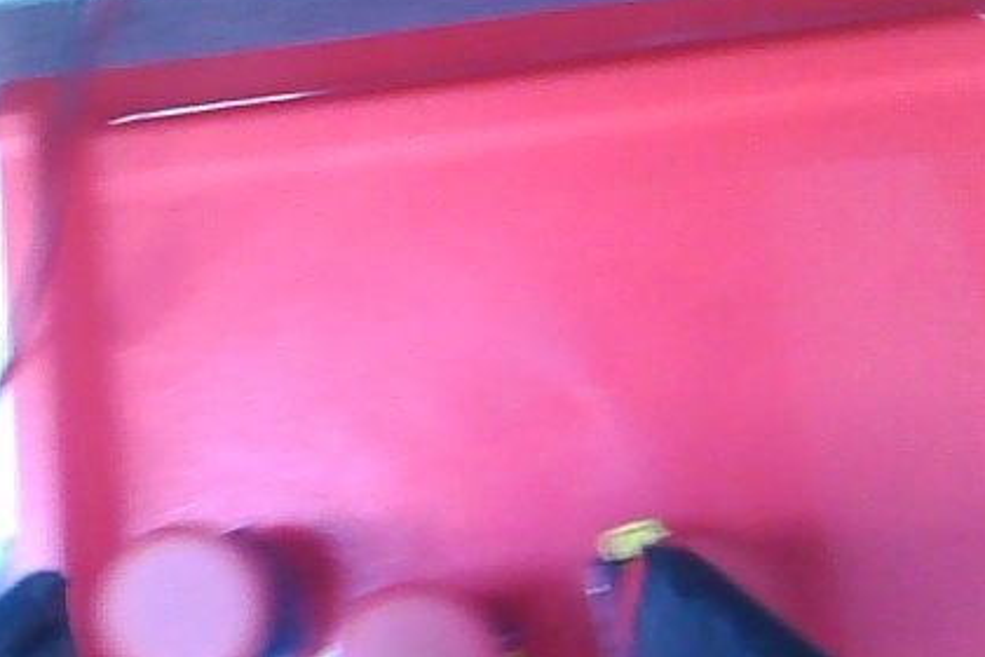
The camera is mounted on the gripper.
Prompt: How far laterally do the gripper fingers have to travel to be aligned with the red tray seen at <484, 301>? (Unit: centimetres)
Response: Best guess: 3.7 cm right.

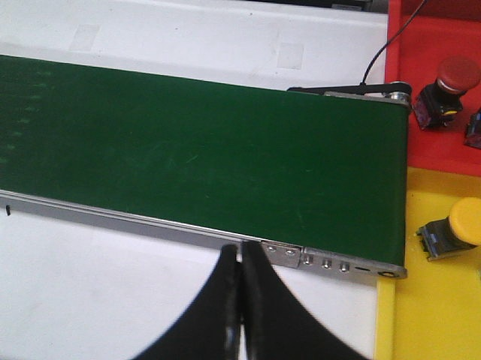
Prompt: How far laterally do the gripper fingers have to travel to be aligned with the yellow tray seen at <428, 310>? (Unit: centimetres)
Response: Best guess: 16.4 cm right.

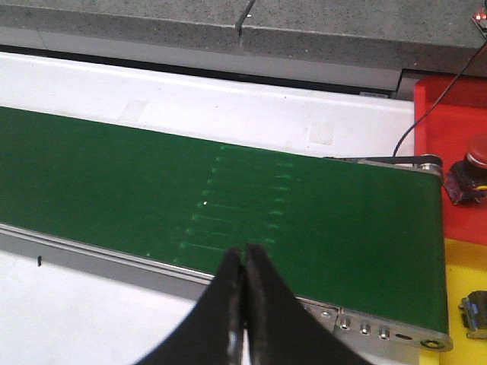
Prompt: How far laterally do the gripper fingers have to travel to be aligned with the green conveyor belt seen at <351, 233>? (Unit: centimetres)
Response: Best guess: 9.0 cm right.

